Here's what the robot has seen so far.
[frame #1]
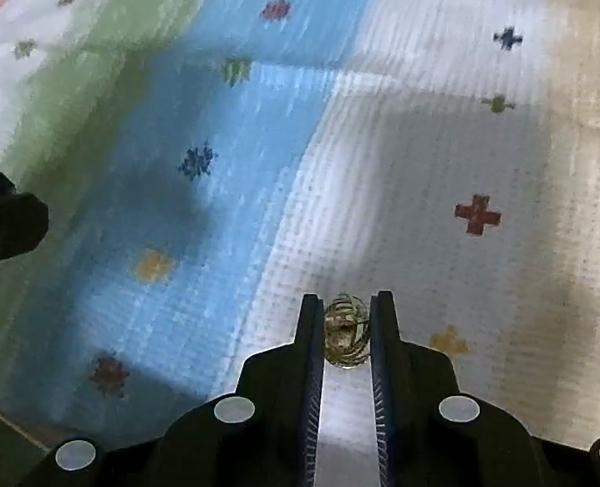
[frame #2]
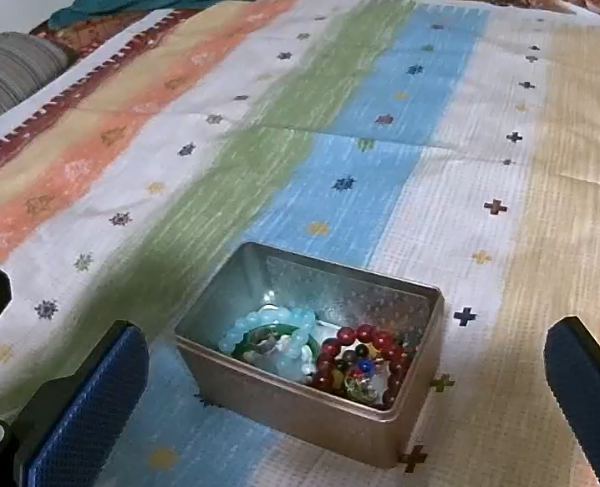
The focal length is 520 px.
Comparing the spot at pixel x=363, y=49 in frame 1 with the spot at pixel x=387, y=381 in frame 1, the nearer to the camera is the spot at pixel x=387, y=381 in frame 1.
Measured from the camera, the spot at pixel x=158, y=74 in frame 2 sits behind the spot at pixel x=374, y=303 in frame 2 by three hundred eighty-six millimetres.
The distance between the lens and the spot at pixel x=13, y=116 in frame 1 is three hundred one millimetres.
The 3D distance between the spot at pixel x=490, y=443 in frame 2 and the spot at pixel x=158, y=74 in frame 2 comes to six hundred fifty-two millimetres.
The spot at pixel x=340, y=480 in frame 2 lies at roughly two hundred seventy-seven millimetres from the camera.
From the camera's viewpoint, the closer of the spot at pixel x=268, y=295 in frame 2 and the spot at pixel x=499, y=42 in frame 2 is the spot at pixel x=268, y=295 in frame 2.
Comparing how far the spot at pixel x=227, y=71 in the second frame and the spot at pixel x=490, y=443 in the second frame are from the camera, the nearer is the spot at pixel x=490, y=443 in the second frame.
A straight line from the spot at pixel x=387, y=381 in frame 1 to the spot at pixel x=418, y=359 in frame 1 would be ten millimetres long.
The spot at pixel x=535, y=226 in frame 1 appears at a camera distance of two hundred five millimetres.
